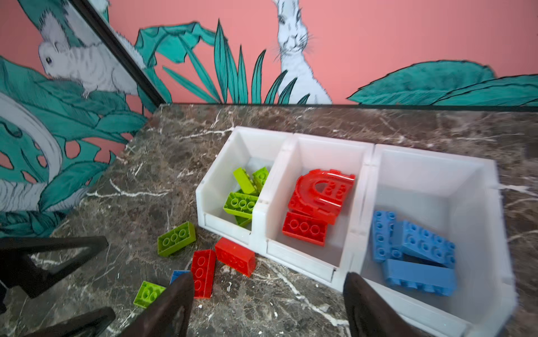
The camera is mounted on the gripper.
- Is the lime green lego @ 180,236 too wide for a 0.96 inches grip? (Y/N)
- Y.
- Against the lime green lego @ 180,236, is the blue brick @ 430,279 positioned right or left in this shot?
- Right.
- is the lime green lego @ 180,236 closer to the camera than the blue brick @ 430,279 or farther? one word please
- Farther.
